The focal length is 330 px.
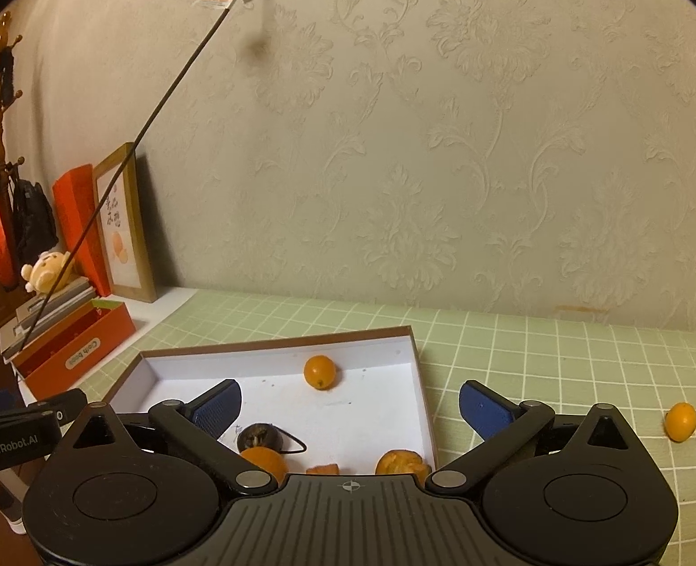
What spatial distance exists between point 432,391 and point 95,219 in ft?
2.91

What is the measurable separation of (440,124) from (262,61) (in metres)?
0.27

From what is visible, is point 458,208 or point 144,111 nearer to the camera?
point 458,208

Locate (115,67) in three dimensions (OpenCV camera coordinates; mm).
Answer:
(-537, -510, 509)

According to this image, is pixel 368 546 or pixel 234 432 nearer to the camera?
pixel 368 546

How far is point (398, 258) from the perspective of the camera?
0.44m

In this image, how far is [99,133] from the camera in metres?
0.63

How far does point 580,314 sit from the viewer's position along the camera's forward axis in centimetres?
35.0

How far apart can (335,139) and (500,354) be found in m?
0.33

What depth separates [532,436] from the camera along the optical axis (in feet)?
0.22

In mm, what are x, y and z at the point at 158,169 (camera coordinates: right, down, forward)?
(-385, -236, 575)

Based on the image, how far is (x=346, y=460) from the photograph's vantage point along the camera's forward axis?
23.7 cm

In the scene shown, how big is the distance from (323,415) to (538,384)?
20.6 cm

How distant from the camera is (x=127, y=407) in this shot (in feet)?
0.99

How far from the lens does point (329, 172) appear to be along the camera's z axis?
429 mm

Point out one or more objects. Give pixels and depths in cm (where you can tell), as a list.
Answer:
- shallow white cardboard box (280, 346): 33.6 cm
- green-checked desk (552, 351): 30.2 cm
- stray orange fruit (680, 421)

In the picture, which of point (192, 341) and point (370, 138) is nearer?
point (370, 138)

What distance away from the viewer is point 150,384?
0.35m
